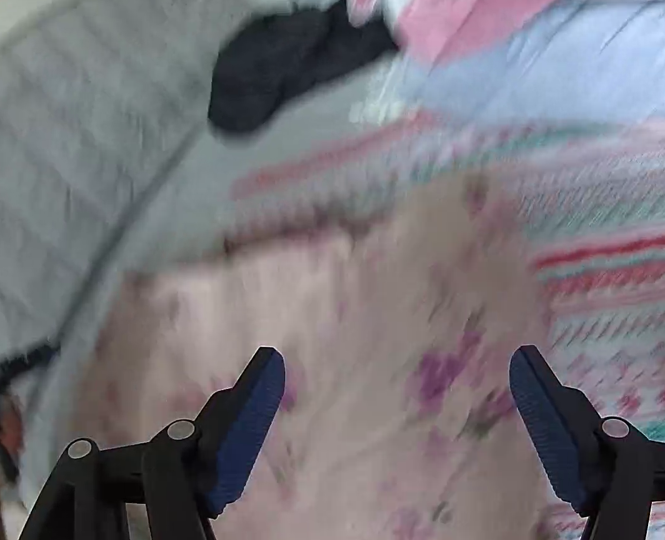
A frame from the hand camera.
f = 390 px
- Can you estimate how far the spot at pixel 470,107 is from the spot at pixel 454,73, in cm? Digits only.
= 4.2
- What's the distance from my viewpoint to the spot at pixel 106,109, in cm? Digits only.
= 80.6
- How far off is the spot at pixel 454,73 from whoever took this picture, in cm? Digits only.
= 33.6
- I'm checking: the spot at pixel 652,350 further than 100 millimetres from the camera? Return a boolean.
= true
